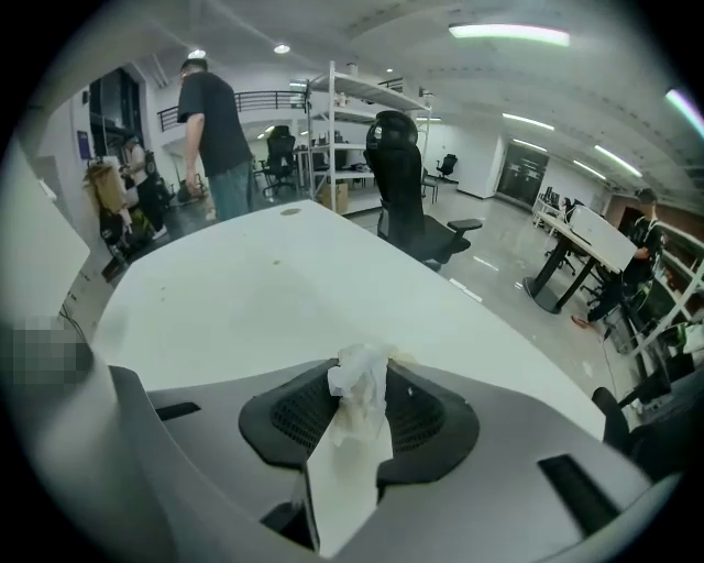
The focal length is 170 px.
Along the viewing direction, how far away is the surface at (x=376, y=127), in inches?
23.2
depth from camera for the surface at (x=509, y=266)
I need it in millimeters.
1654
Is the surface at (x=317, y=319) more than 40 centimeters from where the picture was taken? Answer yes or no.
No.
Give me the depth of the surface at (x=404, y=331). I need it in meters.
0.152
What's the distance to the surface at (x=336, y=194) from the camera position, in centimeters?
198.5
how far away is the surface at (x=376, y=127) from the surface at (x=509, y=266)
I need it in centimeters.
214.9
